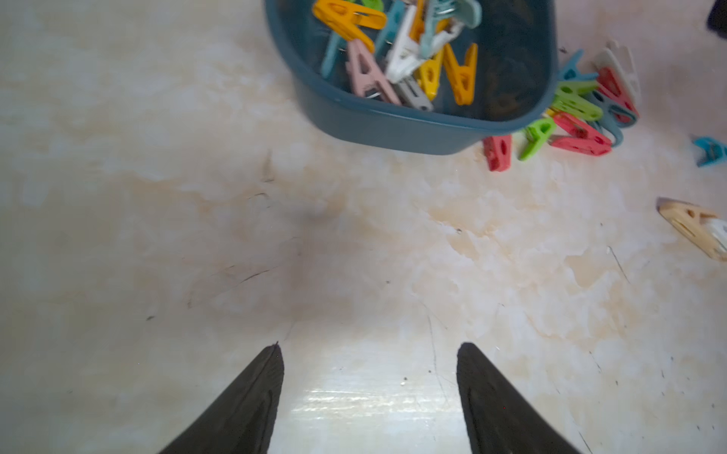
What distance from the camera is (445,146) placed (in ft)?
0.542

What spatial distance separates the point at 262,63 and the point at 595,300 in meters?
0.310

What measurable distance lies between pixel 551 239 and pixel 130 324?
29.3cm

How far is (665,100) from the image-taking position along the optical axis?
0.267 m

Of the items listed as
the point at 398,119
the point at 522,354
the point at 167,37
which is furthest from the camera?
the point at 522,354

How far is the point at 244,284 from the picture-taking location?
0.155 metres

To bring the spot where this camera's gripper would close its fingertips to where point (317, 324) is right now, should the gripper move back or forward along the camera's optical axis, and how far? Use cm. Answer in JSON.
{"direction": "forward", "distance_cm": 6.5}

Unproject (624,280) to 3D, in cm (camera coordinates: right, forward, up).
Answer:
(22.4, 21.8, -4.9)

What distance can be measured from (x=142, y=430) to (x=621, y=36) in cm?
50.2

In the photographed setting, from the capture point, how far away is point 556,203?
0.705 ft

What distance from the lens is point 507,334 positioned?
18.7 centimetres

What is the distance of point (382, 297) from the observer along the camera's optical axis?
0.563 ft

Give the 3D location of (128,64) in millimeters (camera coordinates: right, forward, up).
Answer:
(-148, 159, 91)

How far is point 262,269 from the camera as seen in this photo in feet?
0.519

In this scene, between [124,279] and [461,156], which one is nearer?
[124,279]

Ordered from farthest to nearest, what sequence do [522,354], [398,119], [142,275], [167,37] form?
[522,354]
[167,37]
[142,275]
[398,119]

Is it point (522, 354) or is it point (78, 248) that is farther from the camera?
point (522, 354)

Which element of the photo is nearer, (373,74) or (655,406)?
(373,74)

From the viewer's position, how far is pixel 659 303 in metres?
0.223

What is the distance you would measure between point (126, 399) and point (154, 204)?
9.9cm

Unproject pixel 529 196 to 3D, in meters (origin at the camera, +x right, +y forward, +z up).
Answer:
(0.136, 0.210, 0.018)

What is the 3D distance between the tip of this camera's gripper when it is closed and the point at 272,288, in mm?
86

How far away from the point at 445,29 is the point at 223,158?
0.597 feet

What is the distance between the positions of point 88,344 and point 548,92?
0.282m

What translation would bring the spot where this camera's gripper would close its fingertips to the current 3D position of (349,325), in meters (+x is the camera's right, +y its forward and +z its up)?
(-0.010, 0.069, -0.013)

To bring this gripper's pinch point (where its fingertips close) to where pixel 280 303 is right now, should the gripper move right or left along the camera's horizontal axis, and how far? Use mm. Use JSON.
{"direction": "left", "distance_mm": 52}

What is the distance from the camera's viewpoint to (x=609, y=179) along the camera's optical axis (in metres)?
0.232
